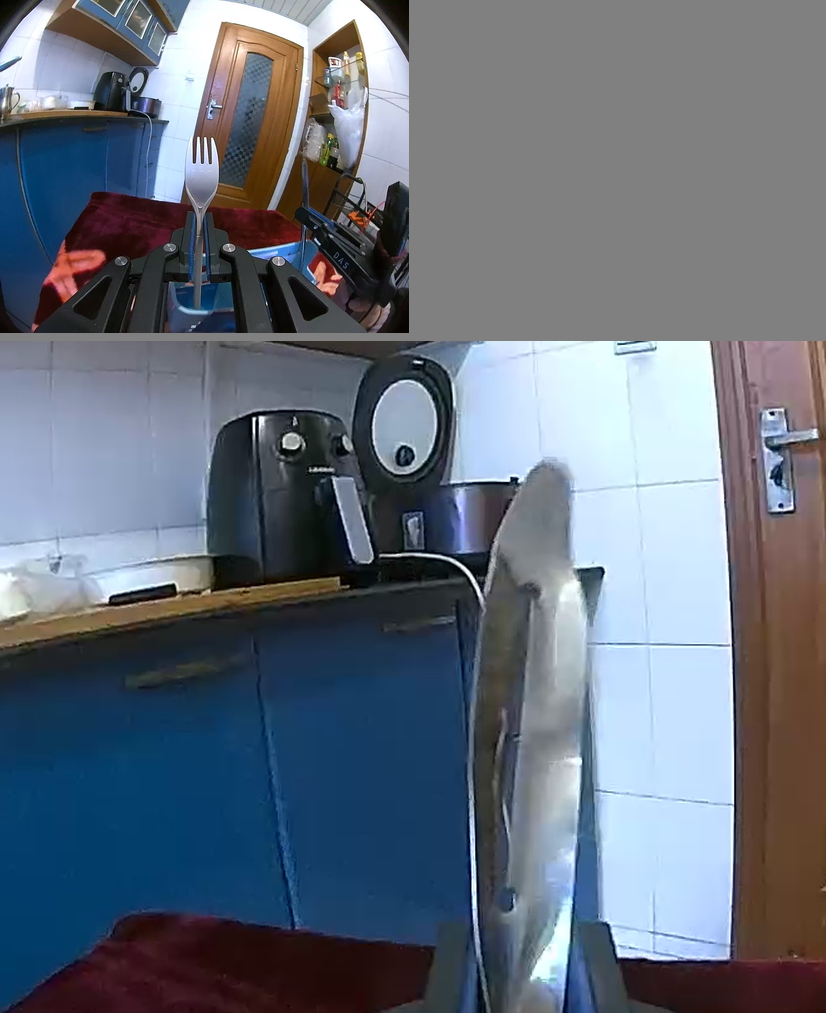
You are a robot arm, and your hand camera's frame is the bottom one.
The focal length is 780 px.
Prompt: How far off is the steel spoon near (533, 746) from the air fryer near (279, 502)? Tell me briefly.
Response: Looks like 108 centimeters.

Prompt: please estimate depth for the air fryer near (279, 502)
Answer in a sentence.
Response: The camera is 113 centimeters from the air fryer near (279, 502).

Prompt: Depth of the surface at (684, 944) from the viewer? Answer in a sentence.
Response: The surface at (684, 944) sits about 143 centimeters away.

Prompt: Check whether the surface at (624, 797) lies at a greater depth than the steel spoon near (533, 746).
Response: Yes.

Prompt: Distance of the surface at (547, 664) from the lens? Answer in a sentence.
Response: I'd say 11 centimeters.

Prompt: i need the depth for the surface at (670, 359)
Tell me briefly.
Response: 127 centimeters, roughly.

